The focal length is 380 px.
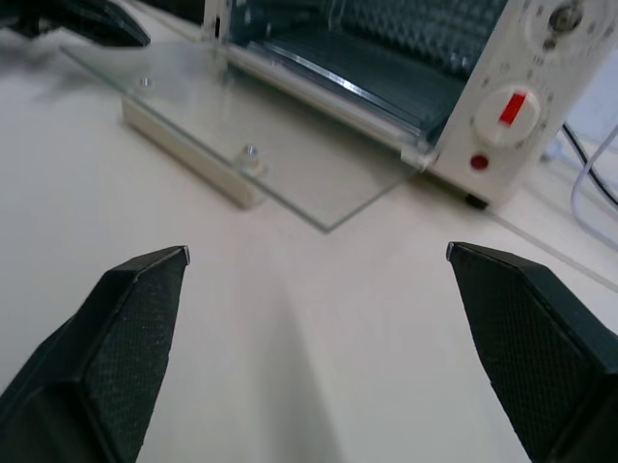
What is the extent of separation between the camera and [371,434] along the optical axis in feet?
0.481

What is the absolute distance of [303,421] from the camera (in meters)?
0.146

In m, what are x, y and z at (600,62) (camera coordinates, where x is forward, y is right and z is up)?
(0.227, 0.177, 0.100)

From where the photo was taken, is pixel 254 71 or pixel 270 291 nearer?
pixel 270 291

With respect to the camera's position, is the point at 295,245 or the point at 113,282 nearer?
the point at 113,282

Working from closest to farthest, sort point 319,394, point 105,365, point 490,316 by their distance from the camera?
1. point 105,365
2. point 490,316
3. point 319,394

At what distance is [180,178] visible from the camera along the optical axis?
0.839ft

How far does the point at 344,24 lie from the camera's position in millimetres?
471

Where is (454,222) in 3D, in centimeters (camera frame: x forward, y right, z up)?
(28.9, 11.4, 0.5)

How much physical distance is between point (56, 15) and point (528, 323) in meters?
0.360

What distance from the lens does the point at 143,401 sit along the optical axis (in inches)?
2.83

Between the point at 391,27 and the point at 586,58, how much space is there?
263 mm

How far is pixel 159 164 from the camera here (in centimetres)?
26.4

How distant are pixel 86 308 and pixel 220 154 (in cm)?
22.9

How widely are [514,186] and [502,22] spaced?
0.107 metres

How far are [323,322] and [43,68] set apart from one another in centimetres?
33.7

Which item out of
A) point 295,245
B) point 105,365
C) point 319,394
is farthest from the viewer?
point 295,245

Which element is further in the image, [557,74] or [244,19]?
[244,19]

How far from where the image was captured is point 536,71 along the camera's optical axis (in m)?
0.238

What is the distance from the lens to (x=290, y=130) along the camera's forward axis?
344mm

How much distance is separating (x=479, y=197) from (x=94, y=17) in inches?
12.60

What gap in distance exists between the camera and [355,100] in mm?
312

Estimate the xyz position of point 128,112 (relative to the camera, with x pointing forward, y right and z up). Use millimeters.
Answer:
(282, -130, 87)
